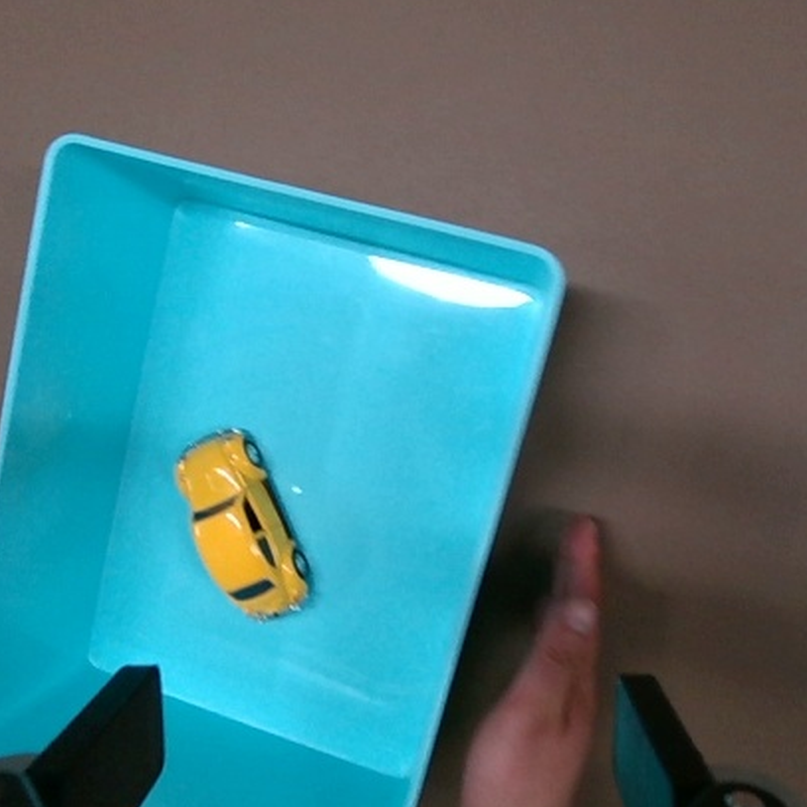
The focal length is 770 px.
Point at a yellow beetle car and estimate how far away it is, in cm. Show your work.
Pixel: (242, 524)
Edge pixels: (201, 441), (277, 615)
Size in pixels = sqrt((277 - 201)^2 + (615 - 441)^2) = 190 px
Physical size ≈ 10.8 cm
Depth = focal length * physical size / size in pixels = 770 * 10.8 / 190 = 43.8 cm
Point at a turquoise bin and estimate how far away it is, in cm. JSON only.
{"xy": [16, 478], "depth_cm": 38.5}
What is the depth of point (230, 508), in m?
0.420
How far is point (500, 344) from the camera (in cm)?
42.0
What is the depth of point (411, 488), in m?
0.438
